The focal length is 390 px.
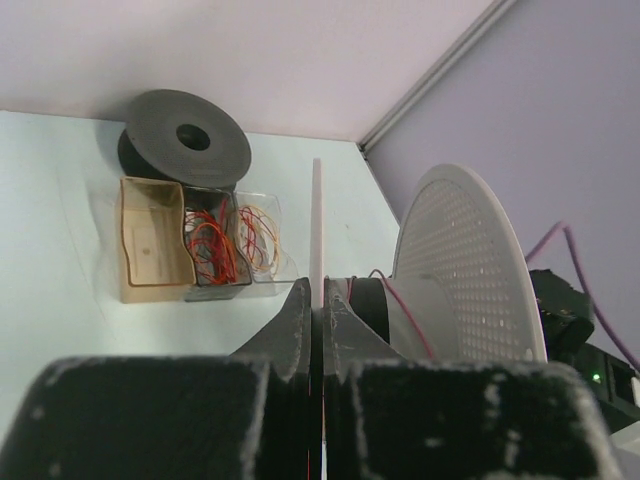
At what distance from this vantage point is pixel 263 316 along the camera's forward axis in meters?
0.610

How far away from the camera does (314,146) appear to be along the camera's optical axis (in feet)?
2.982

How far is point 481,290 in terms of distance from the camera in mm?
145

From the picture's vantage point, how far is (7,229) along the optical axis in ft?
1.531

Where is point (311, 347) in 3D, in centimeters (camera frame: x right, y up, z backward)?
(-0.3, -2.4, -8.8)

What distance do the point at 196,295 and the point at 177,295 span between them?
0.083 feet

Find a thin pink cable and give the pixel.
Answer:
[415, 324]

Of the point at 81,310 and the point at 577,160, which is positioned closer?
the point at 81,310

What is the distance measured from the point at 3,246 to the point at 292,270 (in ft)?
1.315

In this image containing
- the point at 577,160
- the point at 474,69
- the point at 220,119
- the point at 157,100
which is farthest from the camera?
the point at 474,69

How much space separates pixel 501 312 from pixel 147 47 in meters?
0.605

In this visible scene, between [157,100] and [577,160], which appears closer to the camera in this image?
[157,100]

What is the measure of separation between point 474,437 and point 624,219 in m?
0.830

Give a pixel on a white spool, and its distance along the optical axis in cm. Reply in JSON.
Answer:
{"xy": [470, 265], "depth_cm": 15.4}

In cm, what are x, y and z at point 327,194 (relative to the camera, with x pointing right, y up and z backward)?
(0.9, 10.5, -84.9)

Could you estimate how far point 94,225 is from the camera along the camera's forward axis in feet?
1.739

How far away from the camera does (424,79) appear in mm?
910

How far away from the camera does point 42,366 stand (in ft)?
1.385

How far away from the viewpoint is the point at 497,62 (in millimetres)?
806
